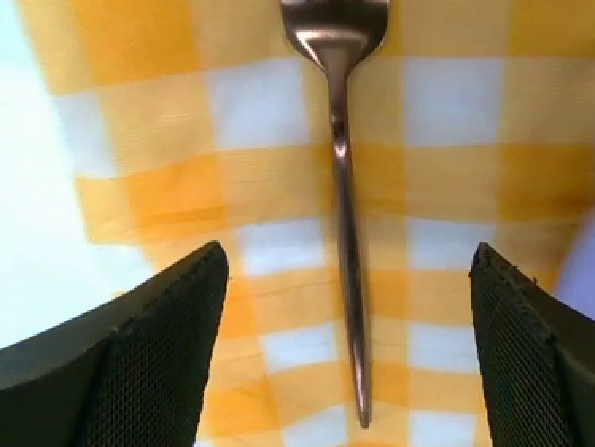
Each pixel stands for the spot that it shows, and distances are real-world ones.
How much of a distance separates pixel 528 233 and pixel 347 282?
0.188 ft

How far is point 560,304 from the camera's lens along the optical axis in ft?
0.332

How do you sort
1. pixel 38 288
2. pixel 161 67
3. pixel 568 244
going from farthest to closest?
pixel 38 288
pixel 568 244
pixel 161 67

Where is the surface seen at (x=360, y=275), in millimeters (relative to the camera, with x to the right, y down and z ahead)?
(20, 16, 198)

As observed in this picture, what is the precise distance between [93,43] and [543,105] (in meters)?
0.113

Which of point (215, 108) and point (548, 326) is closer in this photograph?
point (548, 326)

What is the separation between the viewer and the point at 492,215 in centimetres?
17.8

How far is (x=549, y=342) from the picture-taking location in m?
0.085

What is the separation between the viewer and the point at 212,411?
23.7 cm

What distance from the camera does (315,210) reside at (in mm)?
184

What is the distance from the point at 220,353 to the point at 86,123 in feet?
0.312

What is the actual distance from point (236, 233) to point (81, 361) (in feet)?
0.348

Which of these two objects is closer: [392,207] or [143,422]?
[143,422]

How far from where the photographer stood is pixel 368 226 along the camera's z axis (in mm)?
186

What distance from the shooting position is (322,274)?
199mm

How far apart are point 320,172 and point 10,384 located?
115mm

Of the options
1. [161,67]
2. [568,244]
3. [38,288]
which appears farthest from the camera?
[38,288]

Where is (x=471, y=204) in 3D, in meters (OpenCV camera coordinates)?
(0.050, -0.006, 0.177)

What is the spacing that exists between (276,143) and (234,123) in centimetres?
1.3

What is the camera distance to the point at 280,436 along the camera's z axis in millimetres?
247

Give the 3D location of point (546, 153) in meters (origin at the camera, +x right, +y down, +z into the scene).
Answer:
(0.068, -0.019, 0.164)

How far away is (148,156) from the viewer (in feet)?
0.558
